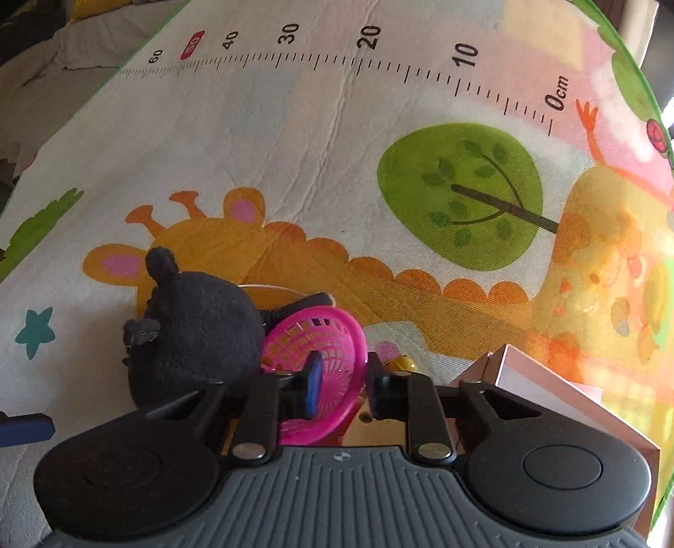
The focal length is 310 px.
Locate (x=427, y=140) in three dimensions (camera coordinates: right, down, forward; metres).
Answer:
(0.082, -0.138, 0.269)

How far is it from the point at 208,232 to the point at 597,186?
379 millimetres

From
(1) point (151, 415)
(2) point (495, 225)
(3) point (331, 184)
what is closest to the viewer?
(1) point (151, 415)

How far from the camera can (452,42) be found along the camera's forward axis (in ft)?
0.764

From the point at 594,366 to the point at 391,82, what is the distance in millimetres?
345

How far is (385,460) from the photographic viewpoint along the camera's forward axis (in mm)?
55

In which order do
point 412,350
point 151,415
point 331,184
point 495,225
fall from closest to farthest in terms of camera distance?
point 151,415
point 412,350
point 495,225
point 331,184

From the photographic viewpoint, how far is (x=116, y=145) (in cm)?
35.6

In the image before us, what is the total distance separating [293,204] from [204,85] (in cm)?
24.0

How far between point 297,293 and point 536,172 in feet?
0.817

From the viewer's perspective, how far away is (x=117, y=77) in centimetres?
38.5

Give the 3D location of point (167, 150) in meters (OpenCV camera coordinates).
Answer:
(-0.226, -0.176, 0.337)

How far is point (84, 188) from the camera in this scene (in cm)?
31.7

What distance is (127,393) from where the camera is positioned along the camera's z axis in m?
0.158

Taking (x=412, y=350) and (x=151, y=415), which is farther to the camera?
(x=412, y=350)

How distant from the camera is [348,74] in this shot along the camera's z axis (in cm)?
27.4

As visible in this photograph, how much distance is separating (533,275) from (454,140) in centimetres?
14.7

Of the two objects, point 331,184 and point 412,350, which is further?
point 331,184

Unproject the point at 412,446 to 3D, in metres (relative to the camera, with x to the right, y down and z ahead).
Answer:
(0.015, 0.033, 0.058)

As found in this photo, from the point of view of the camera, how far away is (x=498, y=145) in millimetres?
250

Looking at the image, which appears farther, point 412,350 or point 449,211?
point 449,211

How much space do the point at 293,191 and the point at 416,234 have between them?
5.12 inches

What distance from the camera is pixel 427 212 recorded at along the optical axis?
28.0 cm
